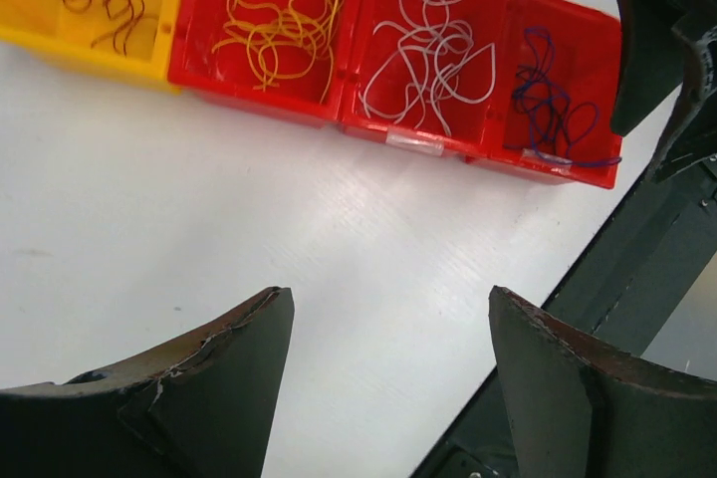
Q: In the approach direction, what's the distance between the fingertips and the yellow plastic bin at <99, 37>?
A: about 26.5 centimeters
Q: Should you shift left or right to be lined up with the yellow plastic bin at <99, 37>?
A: left
